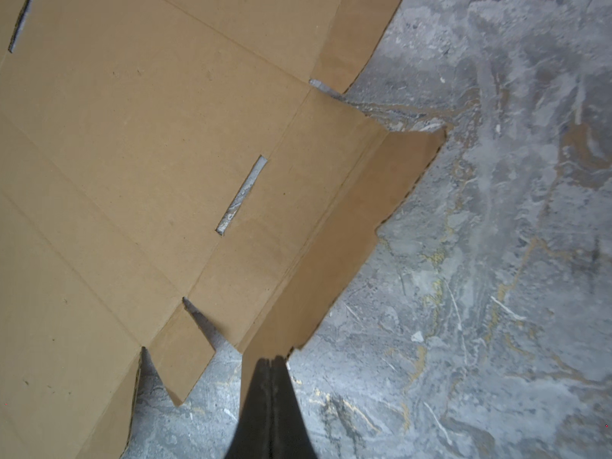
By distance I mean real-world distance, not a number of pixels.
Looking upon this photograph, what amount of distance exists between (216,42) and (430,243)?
185 mm

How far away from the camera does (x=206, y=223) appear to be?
17.3 centimetres

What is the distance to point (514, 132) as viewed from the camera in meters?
0.15

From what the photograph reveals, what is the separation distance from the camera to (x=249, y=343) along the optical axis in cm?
16.9

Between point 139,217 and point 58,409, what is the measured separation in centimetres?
17.6

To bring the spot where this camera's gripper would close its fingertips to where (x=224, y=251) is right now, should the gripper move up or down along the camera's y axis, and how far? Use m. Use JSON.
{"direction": "up", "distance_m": 0.035}

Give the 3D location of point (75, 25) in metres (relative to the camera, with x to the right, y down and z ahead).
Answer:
(-0.196, -0.164, 0.189)

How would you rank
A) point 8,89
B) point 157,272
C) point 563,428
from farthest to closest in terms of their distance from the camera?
1. point 8,89
2. point 157,272
3. point 563,428

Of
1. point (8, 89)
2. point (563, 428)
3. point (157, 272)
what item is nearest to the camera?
point (563, 428)

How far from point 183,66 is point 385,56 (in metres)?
0.14

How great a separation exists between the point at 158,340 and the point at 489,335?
0.675 feet

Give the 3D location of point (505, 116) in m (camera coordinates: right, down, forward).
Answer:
(0.101, -0.055, 0.149)

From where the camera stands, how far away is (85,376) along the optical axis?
0.620ft

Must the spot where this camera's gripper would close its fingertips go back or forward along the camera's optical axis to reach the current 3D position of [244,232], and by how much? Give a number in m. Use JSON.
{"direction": "forward", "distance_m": 0.075}

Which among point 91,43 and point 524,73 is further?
point 91,43

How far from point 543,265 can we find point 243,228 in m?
0.16

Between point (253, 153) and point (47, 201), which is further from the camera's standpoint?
point (47, 201)

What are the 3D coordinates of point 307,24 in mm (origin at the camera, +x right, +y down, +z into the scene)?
(0, -122, 162)

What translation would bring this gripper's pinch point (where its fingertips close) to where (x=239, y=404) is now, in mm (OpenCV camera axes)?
(-30, 61, 75)

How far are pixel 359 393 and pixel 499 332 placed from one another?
80 mm

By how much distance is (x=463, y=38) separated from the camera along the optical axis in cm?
15.1

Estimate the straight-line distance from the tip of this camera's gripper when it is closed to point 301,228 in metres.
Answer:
0.09

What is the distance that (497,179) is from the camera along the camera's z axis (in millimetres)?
149

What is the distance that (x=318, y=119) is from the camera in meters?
0.16

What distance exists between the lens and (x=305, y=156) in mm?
163

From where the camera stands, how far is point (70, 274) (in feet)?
0.63
